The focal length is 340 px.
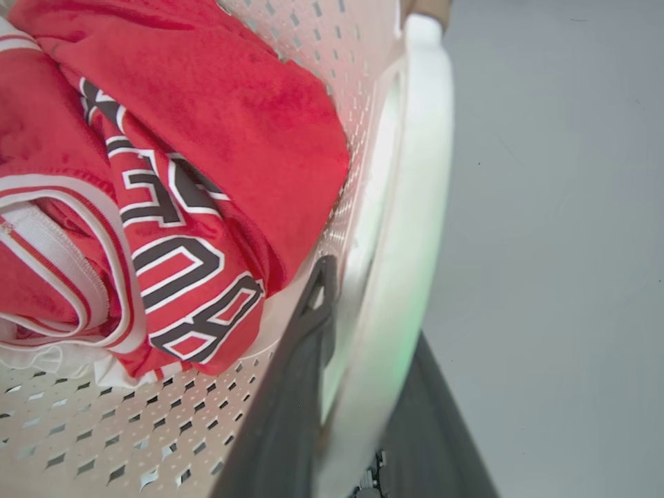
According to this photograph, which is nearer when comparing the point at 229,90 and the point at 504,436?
the point at 229,90

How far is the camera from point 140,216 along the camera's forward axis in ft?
0.543

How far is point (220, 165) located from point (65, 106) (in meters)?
0.088

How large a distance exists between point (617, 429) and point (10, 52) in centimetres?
59.3

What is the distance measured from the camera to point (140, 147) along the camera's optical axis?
0.543 ft

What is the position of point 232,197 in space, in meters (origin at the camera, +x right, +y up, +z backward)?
(-0.049, 0.026, -0.170)

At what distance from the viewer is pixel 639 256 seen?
13.67 inches

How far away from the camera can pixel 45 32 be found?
180mm

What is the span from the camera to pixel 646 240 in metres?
0.347

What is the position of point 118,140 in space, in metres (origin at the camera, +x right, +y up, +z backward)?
(-0.105, 0.053, -0.169)

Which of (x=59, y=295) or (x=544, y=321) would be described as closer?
(x=59, y=295)

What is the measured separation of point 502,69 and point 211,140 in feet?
1.114

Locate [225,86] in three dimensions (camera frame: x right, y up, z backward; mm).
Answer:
(-56, 86, -181)

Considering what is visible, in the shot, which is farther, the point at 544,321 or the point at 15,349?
the point at 544,321

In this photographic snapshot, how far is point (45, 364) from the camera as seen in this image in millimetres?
199

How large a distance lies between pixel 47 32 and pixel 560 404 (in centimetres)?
52.0

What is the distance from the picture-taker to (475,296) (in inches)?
13.88

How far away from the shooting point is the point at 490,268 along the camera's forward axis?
35.2 cm

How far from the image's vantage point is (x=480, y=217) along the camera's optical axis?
35.0cm

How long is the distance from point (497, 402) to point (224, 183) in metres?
0.355

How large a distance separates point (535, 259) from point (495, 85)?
193 mm
